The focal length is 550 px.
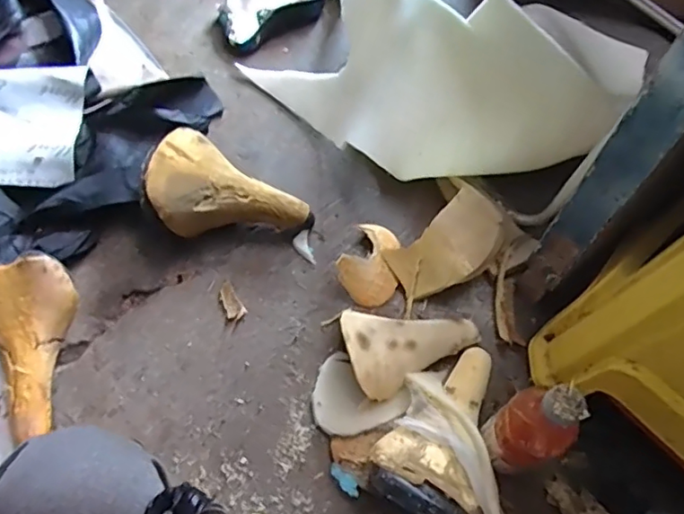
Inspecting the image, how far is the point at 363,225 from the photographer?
31.83 inches

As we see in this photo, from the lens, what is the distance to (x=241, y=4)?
1.014 m

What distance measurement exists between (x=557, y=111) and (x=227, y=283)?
0.508m

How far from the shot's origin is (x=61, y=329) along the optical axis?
70.4 cm

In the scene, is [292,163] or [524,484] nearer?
[524,484]

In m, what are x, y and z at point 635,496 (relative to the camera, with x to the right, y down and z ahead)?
(0.334, 0.272, 0.626)

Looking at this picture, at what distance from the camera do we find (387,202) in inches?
33.75

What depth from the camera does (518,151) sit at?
30.82 inches

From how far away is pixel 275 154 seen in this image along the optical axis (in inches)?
35.14

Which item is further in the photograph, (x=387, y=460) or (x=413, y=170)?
(x=413, y=170)

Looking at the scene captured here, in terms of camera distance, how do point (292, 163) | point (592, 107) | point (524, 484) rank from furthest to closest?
point (292, 163), point (592, 107), point (524, 484)

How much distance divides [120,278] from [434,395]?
1.547 feet

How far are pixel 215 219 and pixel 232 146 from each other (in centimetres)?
16.8

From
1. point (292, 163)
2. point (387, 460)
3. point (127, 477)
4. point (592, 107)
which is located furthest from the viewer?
point (292, 163)

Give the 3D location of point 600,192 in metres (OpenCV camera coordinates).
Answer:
(0.268, -0.067, 0.573)

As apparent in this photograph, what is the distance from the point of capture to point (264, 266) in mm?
807

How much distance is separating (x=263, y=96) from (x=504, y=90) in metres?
0.412

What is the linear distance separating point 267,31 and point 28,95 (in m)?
0.404

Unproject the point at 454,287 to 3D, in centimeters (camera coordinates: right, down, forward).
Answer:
(15.8, 4.2, 77.3)

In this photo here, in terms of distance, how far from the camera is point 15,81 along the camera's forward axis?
833 mm

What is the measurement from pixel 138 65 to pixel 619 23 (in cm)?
88.7

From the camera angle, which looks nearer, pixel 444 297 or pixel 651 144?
pixel 651 144

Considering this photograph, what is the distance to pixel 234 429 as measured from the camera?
694mm
